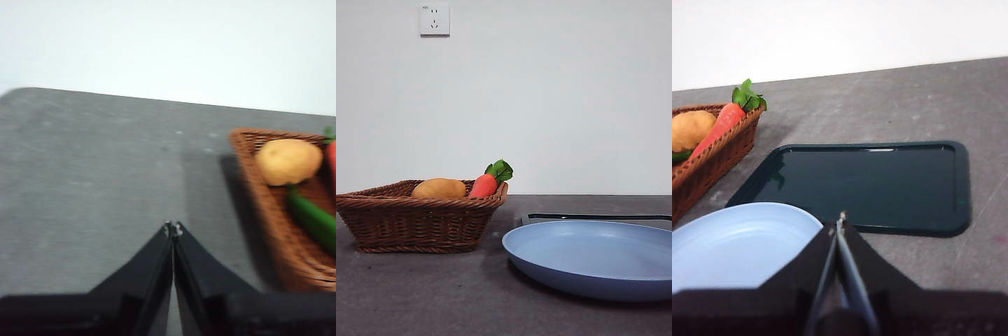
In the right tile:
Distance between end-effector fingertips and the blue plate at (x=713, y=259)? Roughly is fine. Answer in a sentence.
Distance from the claw tips to the blue plate at (x=713, y=259) is estimated at 9 in.
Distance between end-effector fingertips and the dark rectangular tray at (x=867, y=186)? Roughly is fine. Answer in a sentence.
Distance from the claw tips to the dark rectangular tray at (x=867, y=186) is estimated at 9 in.
